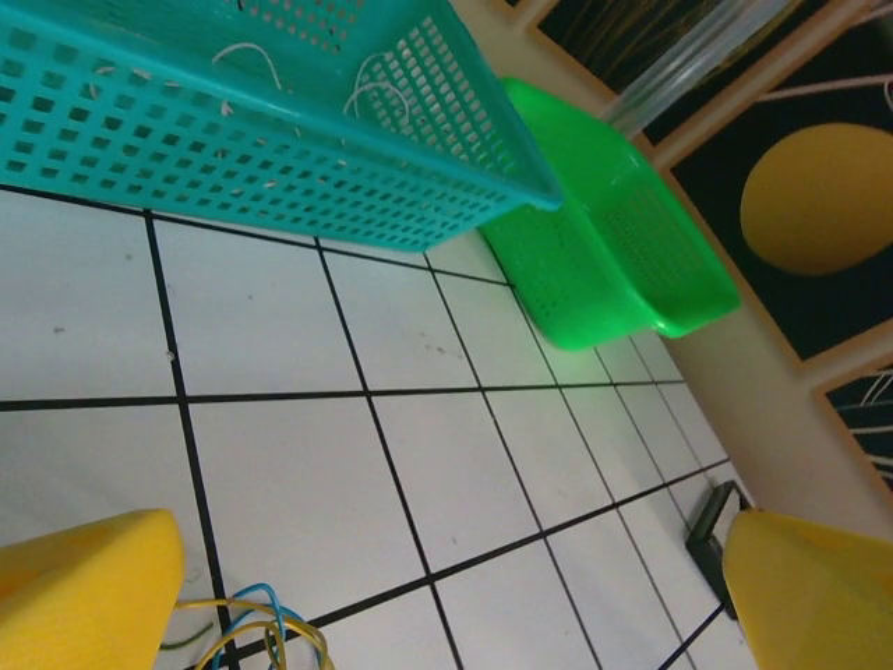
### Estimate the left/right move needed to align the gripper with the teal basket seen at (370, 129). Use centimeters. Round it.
3 centimeters left

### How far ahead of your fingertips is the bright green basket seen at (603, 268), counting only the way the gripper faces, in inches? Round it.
12 inches

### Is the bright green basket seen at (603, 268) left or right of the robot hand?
right

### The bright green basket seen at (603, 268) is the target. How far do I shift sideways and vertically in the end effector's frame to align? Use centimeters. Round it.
11 centimeters right / 6 centimeters down

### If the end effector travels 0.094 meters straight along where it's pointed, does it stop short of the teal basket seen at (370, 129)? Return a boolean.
true

